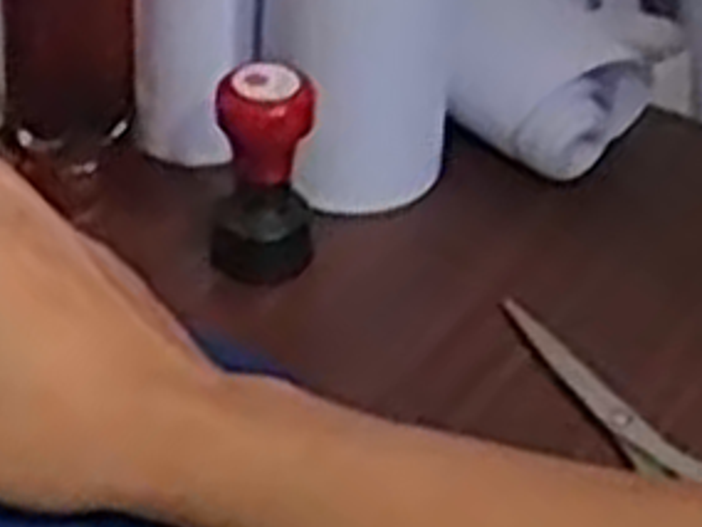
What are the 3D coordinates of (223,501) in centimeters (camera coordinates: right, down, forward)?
(-3.6, 6.7, 52.4)

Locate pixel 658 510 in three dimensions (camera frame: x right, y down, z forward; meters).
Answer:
(0.080, 0.064, 0.487)

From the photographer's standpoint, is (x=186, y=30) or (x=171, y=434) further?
(x=186, y=30)

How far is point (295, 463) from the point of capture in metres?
0.517

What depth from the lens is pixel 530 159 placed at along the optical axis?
0.725m

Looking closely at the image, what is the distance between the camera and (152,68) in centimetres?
70.1

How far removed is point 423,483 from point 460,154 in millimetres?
241

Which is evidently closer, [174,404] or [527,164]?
[174,404]

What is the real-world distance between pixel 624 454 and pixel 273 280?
0.140 metres

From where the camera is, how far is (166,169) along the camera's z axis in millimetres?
709

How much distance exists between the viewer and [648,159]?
2.459ft

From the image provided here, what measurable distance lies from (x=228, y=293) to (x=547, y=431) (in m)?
0.129

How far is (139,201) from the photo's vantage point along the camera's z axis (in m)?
0.695

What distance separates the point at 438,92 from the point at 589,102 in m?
0.058

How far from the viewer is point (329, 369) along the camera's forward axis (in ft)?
2.214

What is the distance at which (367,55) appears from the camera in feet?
2.288

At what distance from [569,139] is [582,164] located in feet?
0.038

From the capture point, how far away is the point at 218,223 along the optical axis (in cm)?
66.5

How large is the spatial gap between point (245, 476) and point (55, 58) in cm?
20.9

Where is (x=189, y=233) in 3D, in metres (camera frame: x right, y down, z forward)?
(-0.059, -0.011, 0.675)

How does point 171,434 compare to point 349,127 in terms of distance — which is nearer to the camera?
point 171,434
